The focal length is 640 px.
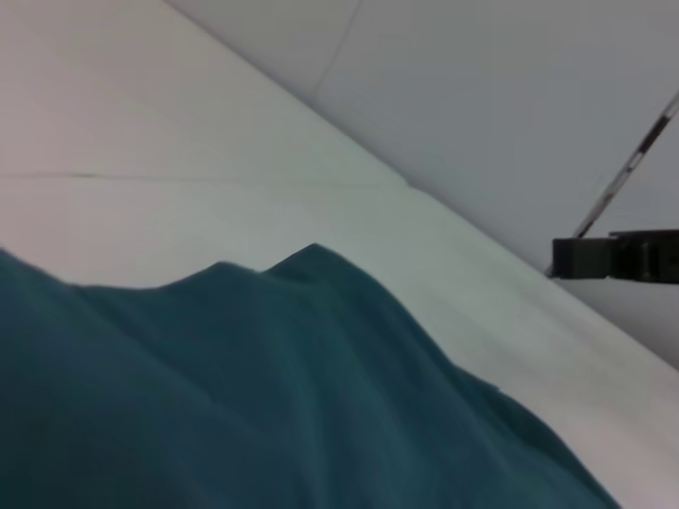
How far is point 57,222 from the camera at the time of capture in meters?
0.34

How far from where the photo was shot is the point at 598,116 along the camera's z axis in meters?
0.69

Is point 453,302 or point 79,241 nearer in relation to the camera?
point 79,241

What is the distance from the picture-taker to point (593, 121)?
0.69 metres

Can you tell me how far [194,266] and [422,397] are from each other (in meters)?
0.15

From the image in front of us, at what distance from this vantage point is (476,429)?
316mm

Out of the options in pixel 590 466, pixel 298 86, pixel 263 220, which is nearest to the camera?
pixel 590 466

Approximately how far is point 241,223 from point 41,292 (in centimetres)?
19.6

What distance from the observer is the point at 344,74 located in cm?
84.5

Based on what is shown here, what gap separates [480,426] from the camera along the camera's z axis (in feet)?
1.06

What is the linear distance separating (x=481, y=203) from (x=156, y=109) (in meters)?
0.39

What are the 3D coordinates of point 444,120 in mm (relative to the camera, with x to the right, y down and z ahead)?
(134, -167, 778)

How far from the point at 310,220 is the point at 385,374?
0.740ft

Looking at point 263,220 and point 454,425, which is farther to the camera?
point 263,220

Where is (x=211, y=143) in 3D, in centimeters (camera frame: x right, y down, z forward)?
(-10.5, -10.1, 56.4)

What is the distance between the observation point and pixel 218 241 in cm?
41.3

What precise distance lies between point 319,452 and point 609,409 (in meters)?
0.31

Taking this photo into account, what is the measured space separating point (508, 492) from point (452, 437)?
0.109 ft

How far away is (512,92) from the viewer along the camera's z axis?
730 mm

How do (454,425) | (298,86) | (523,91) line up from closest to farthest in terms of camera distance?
(454,425) < (523,91) < (298,86)

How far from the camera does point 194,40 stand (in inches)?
33.97

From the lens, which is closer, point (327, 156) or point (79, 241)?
point (79, 241)

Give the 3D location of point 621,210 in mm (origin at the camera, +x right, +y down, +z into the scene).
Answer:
(303, -51, 686)
